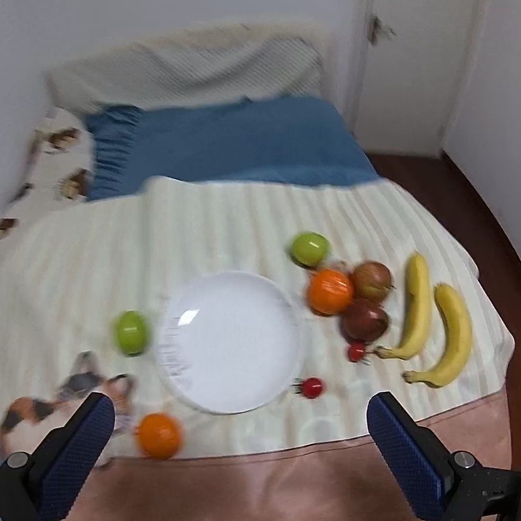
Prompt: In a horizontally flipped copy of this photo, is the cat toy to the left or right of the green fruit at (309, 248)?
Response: Right.

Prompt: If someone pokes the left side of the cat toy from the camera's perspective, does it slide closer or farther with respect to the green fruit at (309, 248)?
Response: Closer.

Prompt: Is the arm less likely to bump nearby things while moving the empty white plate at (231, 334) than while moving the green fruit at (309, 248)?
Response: No.

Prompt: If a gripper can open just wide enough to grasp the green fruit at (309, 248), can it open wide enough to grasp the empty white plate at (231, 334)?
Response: No.

